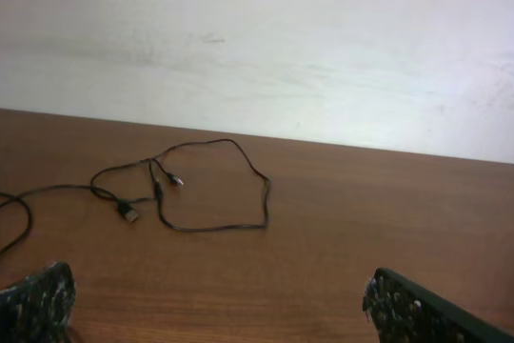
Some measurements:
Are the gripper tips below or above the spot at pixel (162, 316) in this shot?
Above.
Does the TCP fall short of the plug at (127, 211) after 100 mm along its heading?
Yes.
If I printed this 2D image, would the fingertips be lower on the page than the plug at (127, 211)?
Yes.
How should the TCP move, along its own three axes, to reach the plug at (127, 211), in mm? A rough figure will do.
left by 125, down by 140 and forward by 252
